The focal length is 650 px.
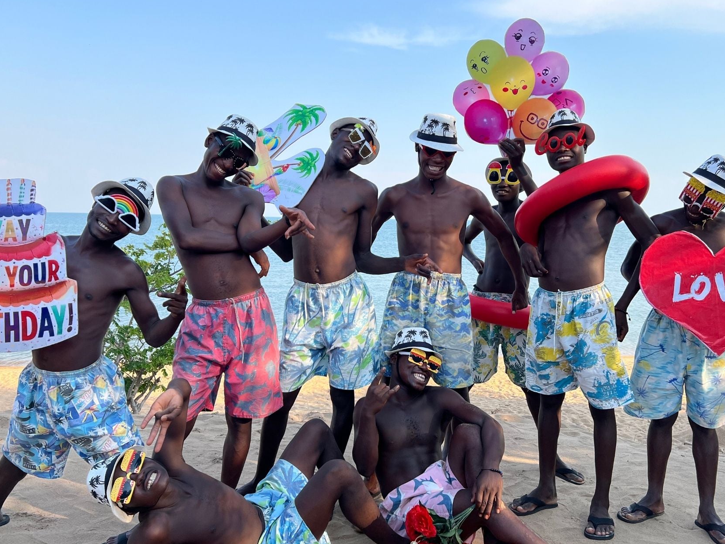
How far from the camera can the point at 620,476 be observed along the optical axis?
201 inches

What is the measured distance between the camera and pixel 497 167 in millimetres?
5302

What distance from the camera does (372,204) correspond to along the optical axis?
4.61 meters

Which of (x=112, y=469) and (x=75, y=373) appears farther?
(x=75, y=373)

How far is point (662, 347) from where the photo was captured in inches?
166

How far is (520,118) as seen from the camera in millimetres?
4964

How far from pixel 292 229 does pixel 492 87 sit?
2376 millimetres

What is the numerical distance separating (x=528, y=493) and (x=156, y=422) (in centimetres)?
277

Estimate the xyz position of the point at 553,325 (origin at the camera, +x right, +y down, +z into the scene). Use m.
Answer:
(1.26, 0.35, 4.25)

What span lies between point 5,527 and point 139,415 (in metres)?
3.45

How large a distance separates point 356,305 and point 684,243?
7.10 feet

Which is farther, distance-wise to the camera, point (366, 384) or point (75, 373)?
point (366, 384)

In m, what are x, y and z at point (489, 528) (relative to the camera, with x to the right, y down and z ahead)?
(0.66, 1.33, 3.35)

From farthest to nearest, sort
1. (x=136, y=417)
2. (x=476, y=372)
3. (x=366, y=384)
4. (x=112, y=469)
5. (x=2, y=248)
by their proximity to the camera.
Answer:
(x=136, y=417) → (x=476, y=372) → (x=366, y=384) → (x=2, y=248) → (x=112, y=469)

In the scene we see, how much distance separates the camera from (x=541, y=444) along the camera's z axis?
173 inches

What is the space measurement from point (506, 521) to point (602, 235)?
78.2 inches

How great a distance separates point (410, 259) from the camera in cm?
436

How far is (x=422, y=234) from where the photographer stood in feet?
15.2

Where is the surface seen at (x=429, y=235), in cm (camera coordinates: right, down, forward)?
(48, -26, 462)

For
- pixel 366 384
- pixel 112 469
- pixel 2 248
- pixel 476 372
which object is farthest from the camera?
pixel 476 372

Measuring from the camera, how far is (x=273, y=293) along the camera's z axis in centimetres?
2218

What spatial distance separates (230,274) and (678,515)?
3.39 metres
